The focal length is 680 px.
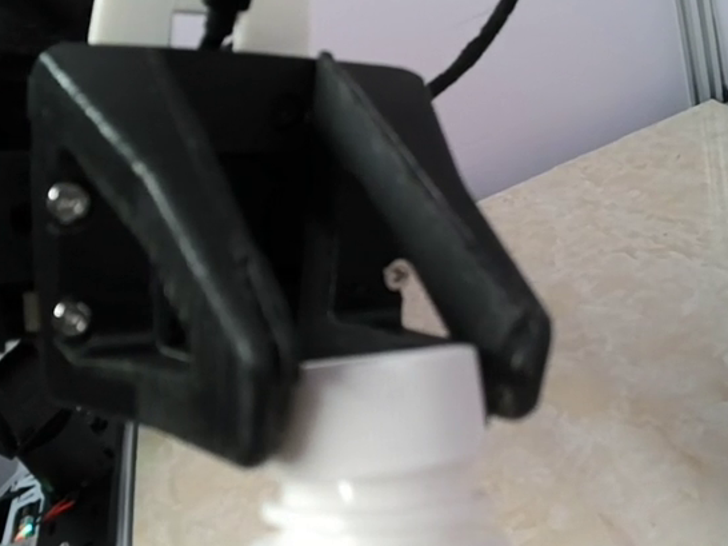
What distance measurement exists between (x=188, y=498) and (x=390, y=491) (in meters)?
0.462

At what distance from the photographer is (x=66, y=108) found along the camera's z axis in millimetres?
98

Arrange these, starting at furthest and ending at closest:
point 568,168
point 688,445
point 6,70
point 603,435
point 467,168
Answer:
point 467,168, point 568,168, point 603,435, point 688,445, point 6,70

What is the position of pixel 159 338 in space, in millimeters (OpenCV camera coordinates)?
(-36, 11, 117)

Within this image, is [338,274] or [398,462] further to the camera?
[338,274]

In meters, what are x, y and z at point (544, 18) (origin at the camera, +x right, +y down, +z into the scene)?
(0.198, -0.281, 0.710)

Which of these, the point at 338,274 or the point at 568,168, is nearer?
the point at 338,274

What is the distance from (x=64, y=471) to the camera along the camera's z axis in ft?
1.669

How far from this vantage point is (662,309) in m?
0.476

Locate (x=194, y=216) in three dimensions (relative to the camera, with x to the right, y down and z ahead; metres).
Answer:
(-0.020, -0.007, 0.080)

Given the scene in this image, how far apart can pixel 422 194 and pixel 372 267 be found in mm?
37

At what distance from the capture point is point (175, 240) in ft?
0.258

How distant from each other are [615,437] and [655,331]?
0.101 metres

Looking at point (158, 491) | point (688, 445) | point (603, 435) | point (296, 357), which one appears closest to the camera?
point (296, 357)

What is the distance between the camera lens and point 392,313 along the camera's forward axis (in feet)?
0.468

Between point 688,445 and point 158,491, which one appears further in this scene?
point 158,491

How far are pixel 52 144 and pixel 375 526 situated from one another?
0.257ft

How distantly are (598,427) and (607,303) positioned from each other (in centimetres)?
12.7

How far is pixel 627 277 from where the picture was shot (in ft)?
1.710

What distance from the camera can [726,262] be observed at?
492mm

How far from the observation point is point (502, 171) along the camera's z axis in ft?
2.549

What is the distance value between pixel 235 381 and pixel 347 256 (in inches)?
2.63

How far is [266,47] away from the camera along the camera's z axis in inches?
5.57
